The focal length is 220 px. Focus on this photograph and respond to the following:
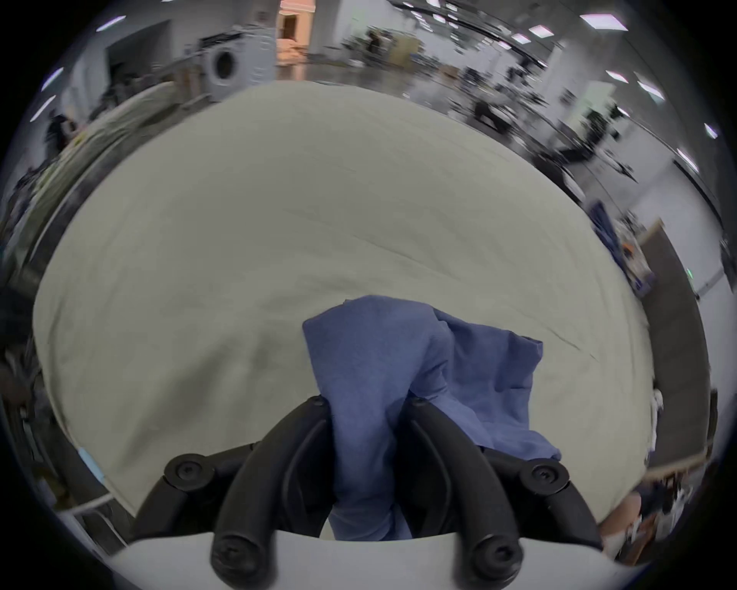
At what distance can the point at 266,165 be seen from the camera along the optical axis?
0.276 meters

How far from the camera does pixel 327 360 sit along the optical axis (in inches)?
4.20

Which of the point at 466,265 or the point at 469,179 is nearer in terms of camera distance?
the point at 466,265

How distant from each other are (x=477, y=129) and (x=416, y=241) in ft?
11.226

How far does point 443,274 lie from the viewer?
237 millimetres

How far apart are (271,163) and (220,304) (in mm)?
243

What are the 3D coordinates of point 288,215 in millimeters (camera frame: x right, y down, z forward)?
(-94, -95, 234)

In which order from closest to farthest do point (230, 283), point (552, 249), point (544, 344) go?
point (230, 283)
point (544, 344)
point (552, 249)

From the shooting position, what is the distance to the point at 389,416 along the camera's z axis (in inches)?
3.73

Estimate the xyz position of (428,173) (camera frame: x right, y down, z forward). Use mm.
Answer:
(107, -218, 341)

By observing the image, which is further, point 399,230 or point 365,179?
point 365,179

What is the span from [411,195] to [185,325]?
0.323 meters

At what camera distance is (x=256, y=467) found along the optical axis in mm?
48

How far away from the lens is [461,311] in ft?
0.719

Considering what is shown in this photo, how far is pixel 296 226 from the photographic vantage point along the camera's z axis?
22.9 centimetres

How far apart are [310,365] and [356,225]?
0.533ft

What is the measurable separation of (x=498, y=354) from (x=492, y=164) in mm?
561

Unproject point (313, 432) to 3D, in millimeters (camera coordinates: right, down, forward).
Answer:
(-21, 53, 73)

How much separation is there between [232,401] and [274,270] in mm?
126

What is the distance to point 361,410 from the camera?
92 mm

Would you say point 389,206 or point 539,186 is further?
point 539,186

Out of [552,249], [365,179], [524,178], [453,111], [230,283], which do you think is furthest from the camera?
[453,111]

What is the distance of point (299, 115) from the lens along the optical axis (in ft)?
1.302
